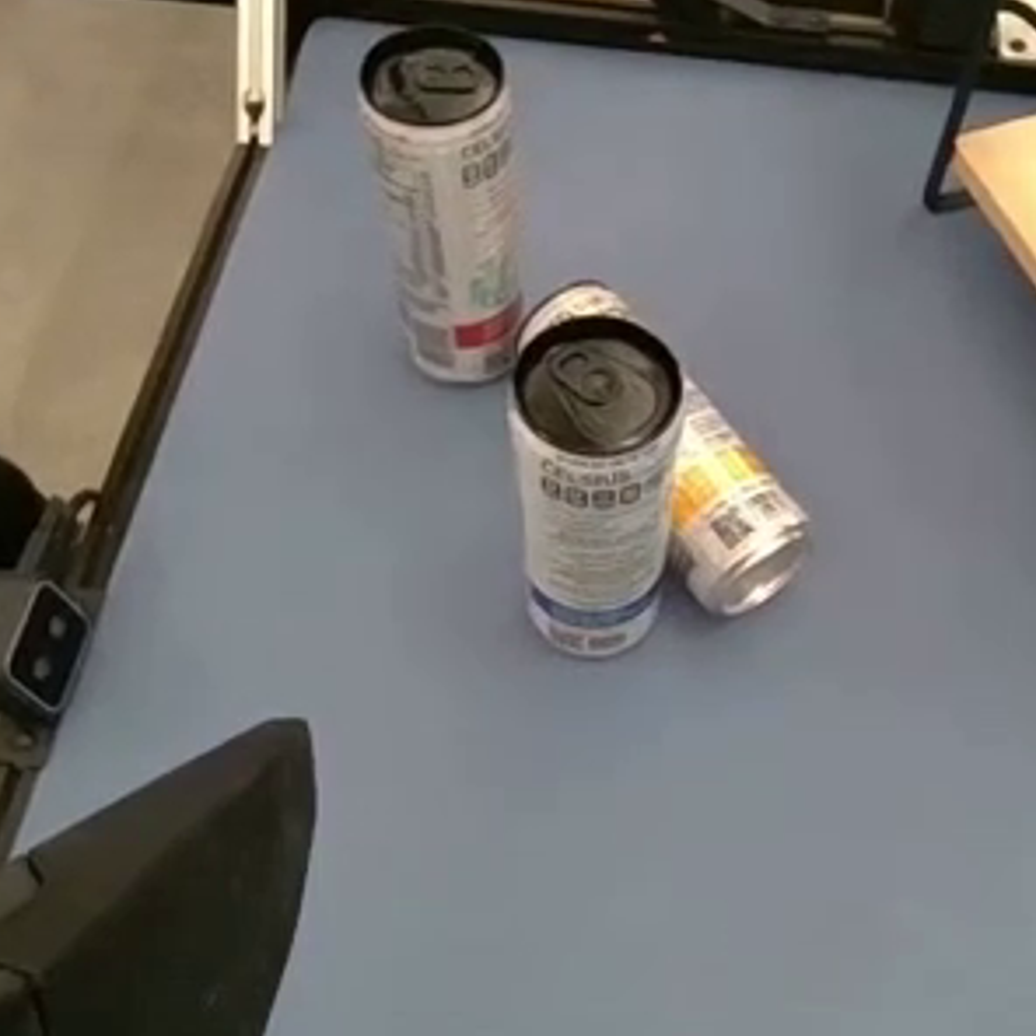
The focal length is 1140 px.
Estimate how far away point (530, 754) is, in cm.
45.9
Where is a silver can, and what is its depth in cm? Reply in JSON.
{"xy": [596, 397], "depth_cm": 35.2}
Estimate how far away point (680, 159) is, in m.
0.610
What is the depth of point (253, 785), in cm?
8.9
